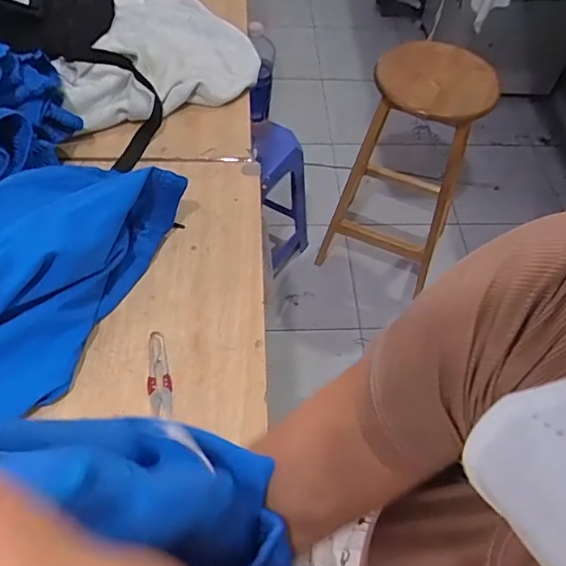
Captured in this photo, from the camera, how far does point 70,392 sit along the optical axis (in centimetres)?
56.6

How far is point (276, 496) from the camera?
0.951ft

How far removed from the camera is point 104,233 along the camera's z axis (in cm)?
57.7

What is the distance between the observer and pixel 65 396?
56.3 cm

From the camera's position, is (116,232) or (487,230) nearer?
(116,232)

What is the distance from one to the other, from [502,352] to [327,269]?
4.597 ft

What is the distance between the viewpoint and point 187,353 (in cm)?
59.7

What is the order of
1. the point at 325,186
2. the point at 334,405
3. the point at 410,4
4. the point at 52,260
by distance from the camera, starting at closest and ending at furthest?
the point at 334,405, the point at 52,260, the point at 325,186, the point at 410,4

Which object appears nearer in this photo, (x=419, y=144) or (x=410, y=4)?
(x=419, y=144)

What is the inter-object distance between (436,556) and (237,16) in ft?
3.709

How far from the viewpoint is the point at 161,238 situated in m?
0.667

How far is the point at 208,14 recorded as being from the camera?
942mm

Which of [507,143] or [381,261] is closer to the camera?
[381,261]

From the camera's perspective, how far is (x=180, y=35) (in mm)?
921

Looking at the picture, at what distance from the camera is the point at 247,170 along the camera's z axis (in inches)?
29.98

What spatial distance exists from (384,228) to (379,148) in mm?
371

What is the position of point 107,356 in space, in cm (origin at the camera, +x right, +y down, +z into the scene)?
(-20.3, 8.5, 59.4)

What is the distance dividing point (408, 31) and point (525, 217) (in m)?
1.199

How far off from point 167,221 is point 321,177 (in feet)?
4.068

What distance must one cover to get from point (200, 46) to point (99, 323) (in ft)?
1.819

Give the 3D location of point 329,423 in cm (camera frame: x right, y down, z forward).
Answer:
(2.6, 7.7, 28.3)

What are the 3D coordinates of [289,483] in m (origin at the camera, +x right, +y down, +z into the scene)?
(0.004, 0.111, 0.286)

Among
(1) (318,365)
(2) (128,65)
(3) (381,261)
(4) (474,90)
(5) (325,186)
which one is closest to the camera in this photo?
(2) (128,65)
